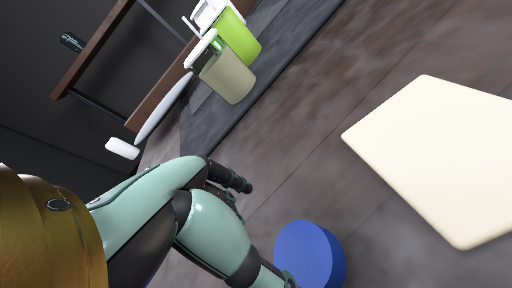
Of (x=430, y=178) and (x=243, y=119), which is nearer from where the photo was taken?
(x=430, y=178)

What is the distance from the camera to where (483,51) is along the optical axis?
0.15m

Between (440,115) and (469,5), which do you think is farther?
(469,5)

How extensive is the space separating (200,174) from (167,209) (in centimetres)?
3.3

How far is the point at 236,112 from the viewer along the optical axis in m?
0.39

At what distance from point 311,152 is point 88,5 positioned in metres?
2.41

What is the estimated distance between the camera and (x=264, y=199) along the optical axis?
228 millimetres

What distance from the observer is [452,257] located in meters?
0.11

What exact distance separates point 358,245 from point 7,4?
8.884ft

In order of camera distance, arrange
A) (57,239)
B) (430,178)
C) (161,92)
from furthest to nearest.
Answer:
(161,92) > (430,178) > (57,239)

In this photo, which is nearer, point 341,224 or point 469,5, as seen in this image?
point 341,224

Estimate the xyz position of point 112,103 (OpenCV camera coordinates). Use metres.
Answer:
(-1.564, -0.442, 1.967)

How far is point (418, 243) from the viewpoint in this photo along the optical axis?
11.8 centimetres

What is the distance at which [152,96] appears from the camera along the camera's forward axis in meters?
1.08

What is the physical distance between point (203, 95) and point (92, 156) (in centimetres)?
229.2

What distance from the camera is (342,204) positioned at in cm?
16.2

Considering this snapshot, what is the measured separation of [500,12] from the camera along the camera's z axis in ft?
0.52

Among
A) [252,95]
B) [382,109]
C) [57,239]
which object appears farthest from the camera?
[252,95]

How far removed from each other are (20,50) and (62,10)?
0.51m

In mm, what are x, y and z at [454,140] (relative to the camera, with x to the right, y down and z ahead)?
(139, -2, 126)

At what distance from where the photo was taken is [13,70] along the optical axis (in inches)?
63.14

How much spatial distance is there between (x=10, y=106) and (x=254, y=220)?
2.78 metres

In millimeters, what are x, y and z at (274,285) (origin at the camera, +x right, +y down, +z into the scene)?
(9, 65, 83)
